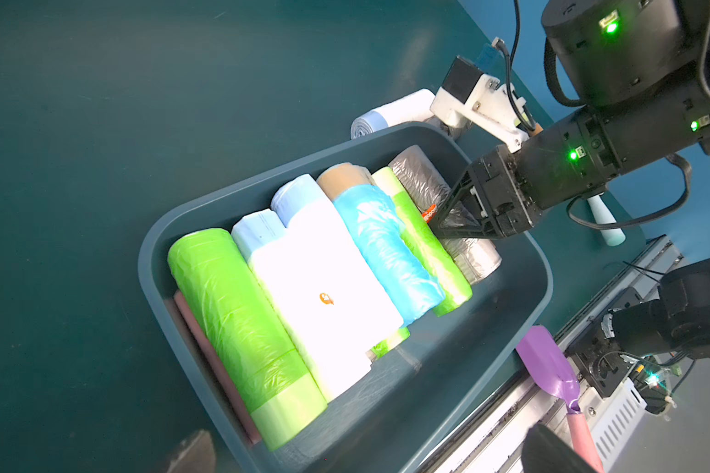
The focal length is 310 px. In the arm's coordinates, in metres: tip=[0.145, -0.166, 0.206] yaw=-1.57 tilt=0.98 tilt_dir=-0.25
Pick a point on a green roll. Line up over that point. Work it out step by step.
Green roll: pixel (231, 309)
Spot straight below the gripper: (303, 430)
Error right in the picture ≈ -0.053 m
Error up in the picture ≈ 0.067 m
Picture right, in the arm's axes = (cos(yaw), sin(yaw)) = (cos(-1.57), sin(-1.57)) = (0.001, -1.000)
Picture up, in the arm's axes = (-sin(yaw), cos(yaw)) = (1.000, 0.001)
Move = error right × picture right + error up × picture up = -0.053 × (0.001, -1.000) + 0.067 × (1.000, 0.001) = (0.067, 0.053) m
Target = tip + move = (0.145, -0.166) + (0.067, 0.053) = (0.212, -0.113) m
Length of the move = √(0.067² + 0.053²) = 0.085 m
Lined up already (within 0.02 m)? 0.085 ≥ 0.02, so no
